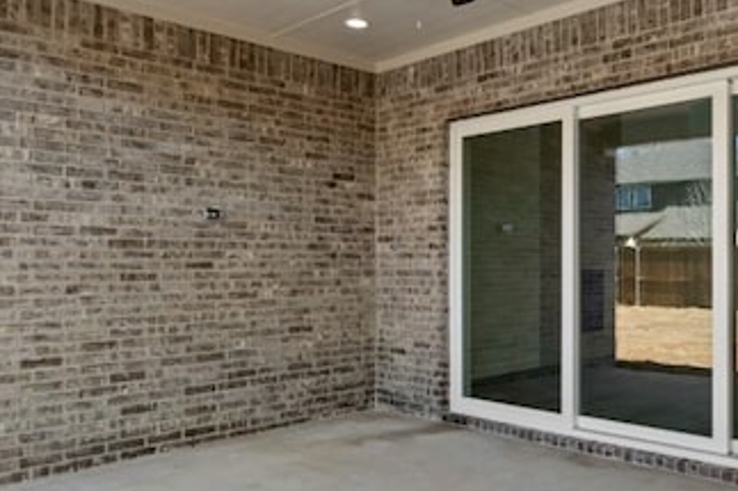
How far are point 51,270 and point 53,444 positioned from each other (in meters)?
1.19

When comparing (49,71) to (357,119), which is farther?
(357,119)

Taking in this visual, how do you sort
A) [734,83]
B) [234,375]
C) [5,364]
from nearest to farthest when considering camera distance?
[734,83] < [5,364] < [234,375]

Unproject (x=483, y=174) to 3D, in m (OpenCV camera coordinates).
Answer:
(1.03, -0.63, 6.09)

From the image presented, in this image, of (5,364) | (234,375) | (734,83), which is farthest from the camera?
(234,375)

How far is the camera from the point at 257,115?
6191 mm

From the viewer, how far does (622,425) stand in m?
4.78

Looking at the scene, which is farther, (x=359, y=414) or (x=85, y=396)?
(x=359, y=414)

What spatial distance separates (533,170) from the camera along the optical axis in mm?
5635

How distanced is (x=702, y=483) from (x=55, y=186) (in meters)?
4.81

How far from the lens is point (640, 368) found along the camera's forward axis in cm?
489

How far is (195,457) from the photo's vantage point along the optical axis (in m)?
5.43

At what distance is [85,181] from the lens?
213 inches

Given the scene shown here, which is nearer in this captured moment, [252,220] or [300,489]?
[300,489]

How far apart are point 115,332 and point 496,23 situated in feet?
12.4

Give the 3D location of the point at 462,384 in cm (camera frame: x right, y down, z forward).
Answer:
(85, 124, 608)

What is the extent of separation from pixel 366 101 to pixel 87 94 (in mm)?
2451

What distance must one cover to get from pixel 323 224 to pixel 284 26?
1.74m

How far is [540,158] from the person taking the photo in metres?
5.56

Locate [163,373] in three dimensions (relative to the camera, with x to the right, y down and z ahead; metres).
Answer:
(-1.51, 0.98, 5.68)

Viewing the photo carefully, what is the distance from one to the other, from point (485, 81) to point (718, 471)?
11.7 feet

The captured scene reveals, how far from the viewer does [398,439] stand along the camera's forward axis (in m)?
5.60

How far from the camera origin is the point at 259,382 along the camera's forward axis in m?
6.13
